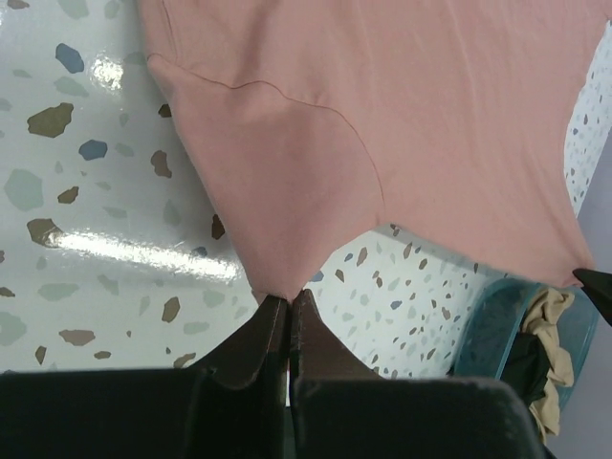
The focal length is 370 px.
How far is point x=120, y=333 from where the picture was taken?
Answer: approx. 262 mm
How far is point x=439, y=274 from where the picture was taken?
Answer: approx. 482 mm
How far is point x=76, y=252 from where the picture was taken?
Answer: approx. 235 mm
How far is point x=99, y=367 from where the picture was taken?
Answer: approx. 260 mm
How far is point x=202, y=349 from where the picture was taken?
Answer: approx. 304 mm
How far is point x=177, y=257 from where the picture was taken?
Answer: approx. 274 mm
